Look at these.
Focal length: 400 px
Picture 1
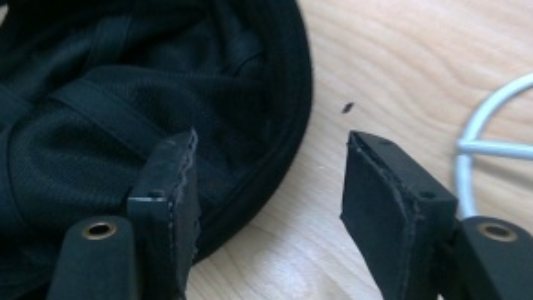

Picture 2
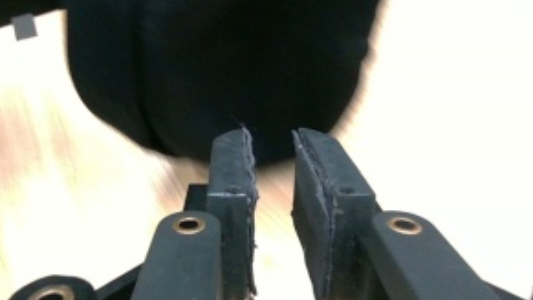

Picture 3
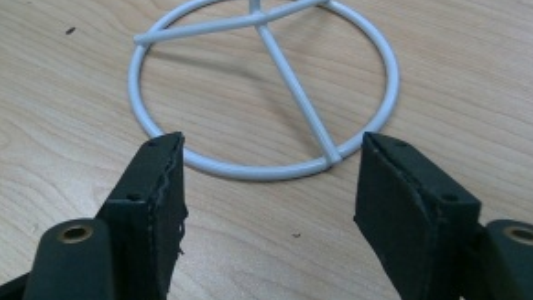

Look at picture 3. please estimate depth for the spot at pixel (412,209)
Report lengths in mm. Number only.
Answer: 80
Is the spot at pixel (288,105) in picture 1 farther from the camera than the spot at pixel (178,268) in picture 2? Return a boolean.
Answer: True
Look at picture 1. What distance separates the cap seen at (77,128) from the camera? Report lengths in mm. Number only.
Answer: 146
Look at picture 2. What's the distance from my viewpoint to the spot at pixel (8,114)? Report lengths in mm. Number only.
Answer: 295
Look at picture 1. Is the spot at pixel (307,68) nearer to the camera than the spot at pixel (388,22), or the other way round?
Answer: spot at pixel (307,68)
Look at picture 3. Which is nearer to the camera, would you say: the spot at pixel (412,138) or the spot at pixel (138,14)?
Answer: spot at pixel (412,138)
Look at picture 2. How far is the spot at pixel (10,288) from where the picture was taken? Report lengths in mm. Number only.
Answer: 203
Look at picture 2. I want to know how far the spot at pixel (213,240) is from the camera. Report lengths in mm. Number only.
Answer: 67
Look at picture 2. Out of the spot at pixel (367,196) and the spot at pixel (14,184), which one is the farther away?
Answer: spot at pixel (14,184)
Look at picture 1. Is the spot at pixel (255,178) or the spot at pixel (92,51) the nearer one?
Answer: spot at pixel (255,178)
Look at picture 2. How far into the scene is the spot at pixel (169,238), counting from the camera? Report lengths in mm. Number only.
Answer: 67
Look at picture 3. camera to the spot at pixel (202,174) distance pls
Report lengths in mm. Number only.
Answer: 169
